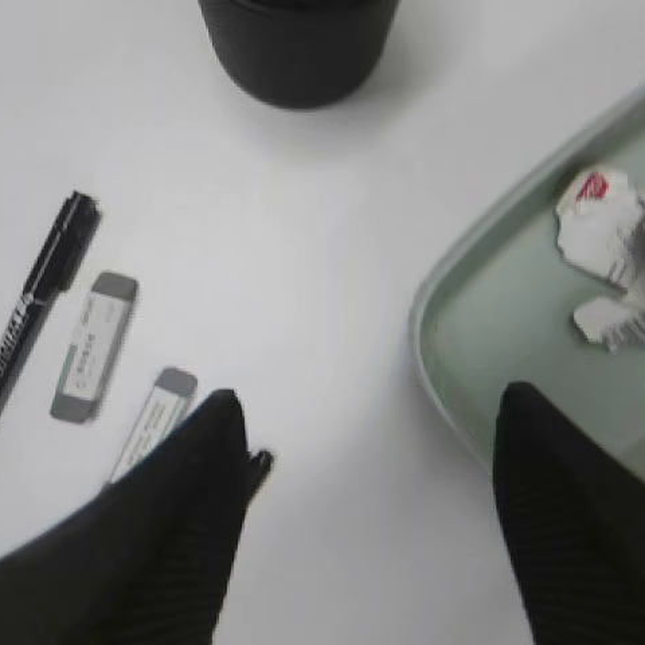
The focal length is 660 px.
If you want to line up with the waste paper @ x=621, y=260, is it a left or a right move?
Right, that's it.

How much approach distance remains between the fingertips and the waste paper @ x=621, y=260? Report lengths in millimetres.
It's 180mm.

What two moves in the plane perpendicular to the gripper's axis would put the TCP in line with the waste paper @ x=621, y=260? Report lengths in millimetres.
Shift 115mm to the right and 36mm down.

